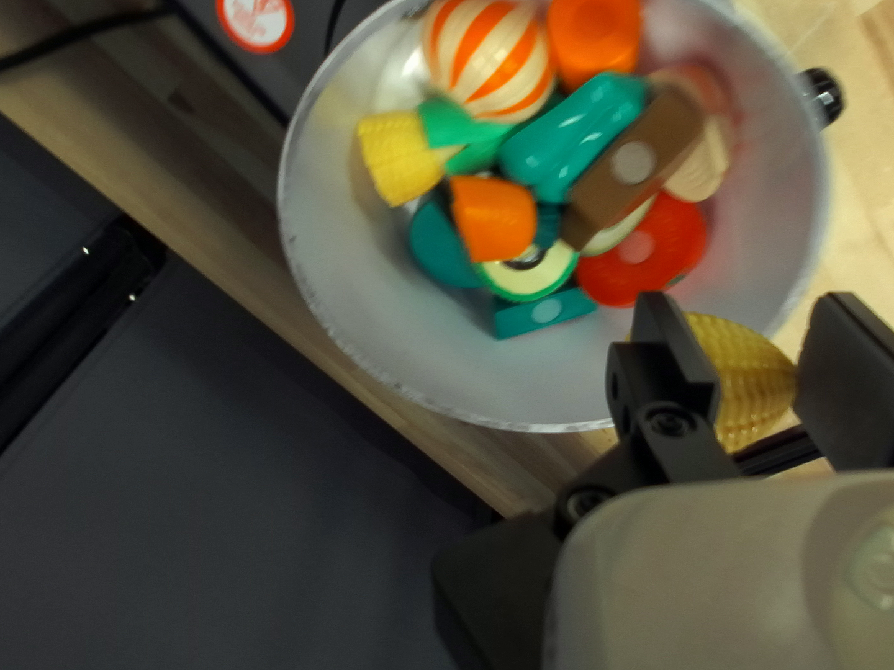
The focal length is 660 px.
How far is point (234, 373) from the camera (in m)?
0.537
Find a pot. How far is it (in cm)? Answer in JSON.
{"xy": [380, 317], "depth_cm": 28.7}
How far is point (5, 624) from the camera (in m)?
0.342
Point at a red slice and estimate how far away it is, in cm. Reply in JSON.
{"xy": [650, 255], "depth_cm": 28.5}
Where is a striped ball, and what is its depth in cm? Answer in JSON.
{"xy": [490, 57], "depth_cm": 23.0}
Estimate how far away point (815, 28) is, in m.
0.328
